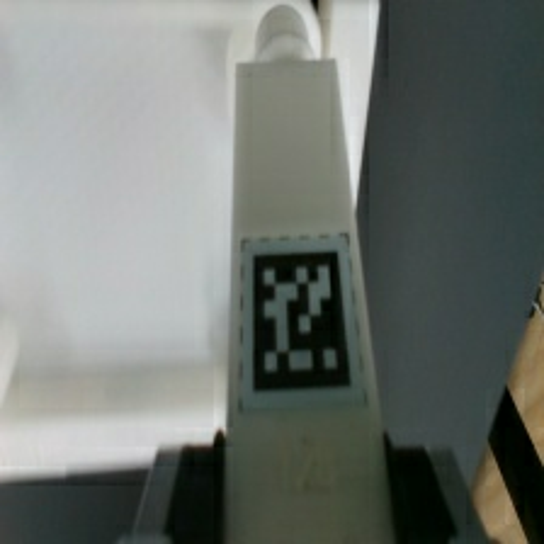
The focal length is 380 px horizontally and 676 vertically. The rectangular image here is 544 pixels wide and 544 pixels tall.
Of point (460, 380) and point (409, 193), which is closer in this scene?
point (409, 193)

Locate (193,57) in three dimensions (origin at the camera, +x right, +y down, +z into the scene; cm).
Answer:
(-4.2, -6.0, 19.4)

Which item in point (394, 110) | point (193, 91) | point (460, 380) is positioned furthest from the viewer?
point (460, 380)

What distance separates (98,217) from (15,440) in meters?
0.10

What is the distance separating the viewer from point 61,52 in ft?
0.61

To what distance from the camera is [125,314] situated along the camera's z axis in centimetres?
24.2

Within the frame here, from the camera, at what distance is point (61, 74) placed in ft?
0.62

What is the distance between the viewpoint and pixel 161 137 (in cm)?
20.7

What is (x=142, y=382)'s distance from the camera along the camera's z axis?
240mm

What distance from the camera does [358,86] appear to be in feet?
0.61

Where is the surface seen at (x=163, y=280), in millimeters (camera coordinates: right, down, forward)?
(-70, 5, 239)

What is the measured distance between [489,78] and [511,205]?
0.06 metres

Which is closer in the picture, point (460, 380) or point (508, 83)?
point (508, 83)

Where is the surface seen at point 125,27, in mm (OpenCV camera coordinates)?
(-73, -65, 186)

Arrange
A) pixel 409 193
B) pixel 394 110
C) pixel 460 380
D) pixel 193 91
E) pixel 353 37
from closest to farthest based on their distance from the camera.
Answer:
pixel 353 37 → pixel 193 91 → pixel 394 110 → pixel 409 193 → pixel 460 380

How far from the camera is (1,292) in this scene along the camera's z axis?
22.5cm

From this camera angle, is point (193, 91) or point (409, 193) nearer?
point (193, 91)

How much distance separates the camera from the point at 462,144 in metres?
0.23

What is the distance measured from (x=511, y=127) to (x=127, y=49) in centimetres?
22.2

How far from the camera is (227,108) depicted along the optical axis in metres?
0.21

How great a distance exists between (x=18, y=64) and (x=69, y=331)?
0.09m

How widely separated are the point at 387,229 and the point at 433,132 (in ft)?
0.14

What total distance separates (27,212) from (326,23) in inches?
6.74
